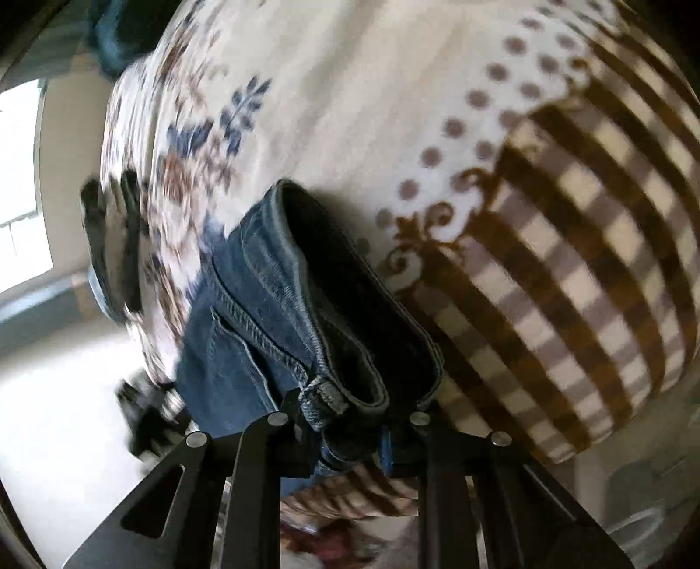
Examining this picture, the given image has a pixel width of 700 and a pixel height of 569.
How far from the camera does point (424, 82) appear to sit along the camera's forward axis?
100 mm

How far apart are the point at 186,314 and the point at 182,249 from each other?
9.8 centimetres

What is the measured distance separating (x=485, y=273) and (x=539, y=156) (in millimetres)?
64

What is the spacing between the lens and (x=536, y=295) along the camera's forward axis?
0.10 metres

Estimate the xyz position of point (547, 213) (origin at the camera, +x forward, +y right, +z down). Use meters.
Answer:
(0.091, 0.089, -0.038)

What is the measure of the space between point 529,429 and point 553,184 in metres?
0.14

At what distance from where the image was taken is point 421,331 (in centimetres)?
12.8

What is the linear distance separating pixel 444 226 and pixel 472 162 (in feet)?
0.12

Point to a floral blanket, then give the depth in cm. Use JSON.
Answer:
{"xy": [394, 88], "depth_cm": 10.9}

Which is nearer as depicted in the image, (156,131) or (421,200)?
(421,200)

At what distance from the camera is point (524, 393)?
0.12m

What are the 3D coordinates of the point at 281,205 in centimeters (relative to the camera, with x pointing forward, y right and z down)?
(11.9, -3.3, -4.4)

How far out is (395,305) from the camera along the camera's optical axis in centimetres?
13.1

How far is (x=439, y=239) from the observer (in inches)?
4.91

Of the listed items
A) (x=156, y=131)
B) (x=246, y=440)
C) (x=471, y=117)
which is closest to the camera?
(x=246, y=440)

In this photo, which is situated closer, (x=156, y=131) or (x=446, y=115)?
(x=446, y=115)

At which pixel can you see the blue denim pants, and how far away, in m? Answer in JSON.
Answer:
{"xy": [245, 328], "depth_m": 0.144}

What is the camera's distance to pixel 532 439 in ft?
0.39

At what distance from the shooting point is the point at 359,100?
12.2cm
